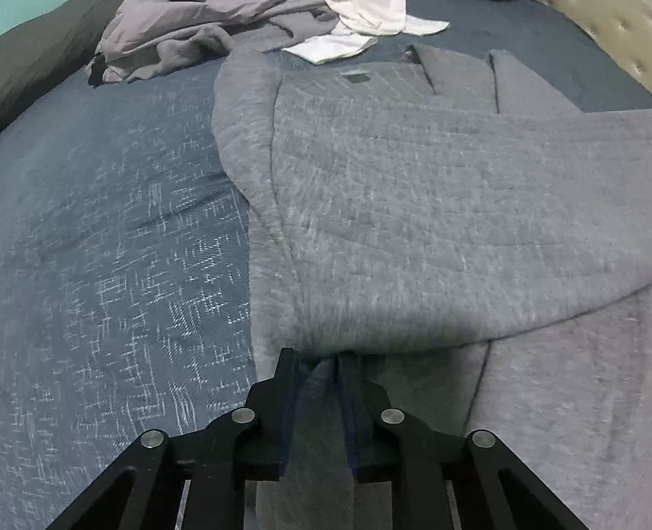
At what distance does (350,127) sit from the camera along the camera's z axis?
0.185 meters

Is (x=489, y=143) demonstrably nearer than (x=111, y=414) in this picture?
No

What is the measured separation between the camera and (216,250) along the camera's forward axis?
169 millimetres

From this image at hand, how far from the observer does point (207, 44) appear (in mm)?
276

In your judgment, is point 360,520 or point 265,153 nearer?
point 360,520

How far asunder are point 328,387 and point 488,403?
3.00 inches

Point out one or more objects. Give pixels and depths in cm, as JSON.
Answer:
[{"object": "blue bedspread", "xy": [71, 262], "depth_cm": 16.9}, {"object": "grey knit sweater", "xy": [413, 189], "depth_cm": 16.0}]

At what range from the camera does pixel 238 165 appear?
16.1cm

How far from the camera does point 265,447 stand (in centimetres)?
6.7

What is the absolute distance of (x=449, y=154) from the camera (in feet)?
0.574

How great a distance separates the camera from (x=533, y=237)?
146 mm

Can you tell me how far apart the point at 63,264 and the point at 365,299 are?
226 mm

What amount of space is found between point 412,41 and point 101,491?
488mm

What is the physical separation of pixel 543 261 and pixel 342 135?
0.143m

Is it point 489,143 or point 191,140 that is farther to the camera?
point 191,140

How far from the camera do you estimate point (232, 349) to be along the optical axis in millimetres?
143

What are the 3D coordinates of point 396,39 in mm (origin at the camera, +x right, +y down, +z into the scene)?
(98, -308, 321)

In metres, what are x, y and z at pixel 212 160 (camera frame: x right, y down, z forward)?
(-0.084, -0.079, 0.205)
